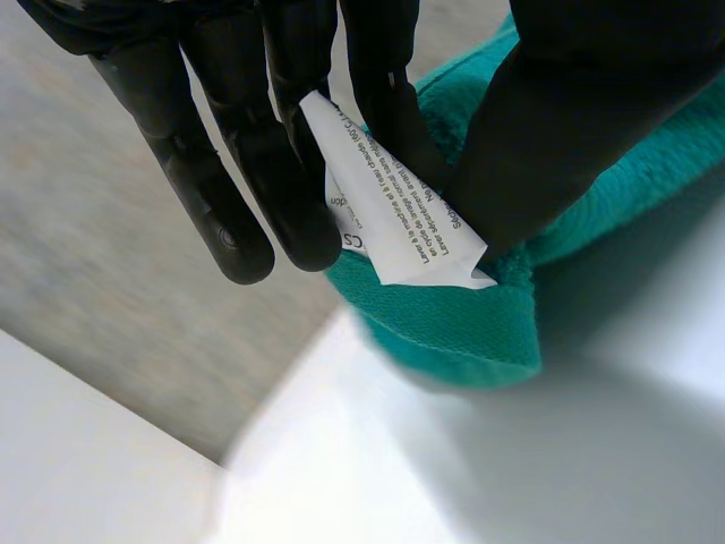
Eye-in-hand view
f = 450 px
point [245, 350] further than 20 cm from cam Answer: Yep.
point [67, 138] further than 20 cm from cam Answer: Yep.
point [17, 499] further than 84 cm from cam Answer: Nope.
